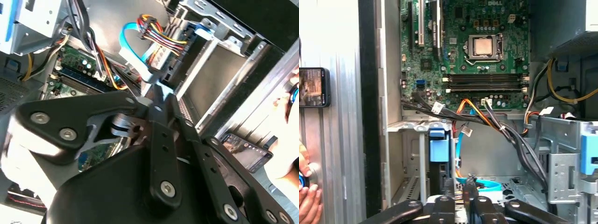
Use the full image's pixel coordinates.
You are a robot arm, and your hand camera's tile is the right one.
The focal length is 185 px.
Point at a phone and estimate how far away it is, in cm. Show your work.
Position in the image: (313, 87)
Endpoints: (314, 67), (314, 107)
Span in pixels = 107 − 67 = 40 px
Physical span ≈ 7.8 cm
Distance from the camera = focal length × physical span ÷ span in pixels = 185 × 7.8 ÷ 40 = 36.1 cm
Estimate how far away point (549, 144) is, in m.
0.361
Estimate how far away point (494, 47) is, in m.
0.348
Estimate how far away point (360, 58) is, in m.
0.198
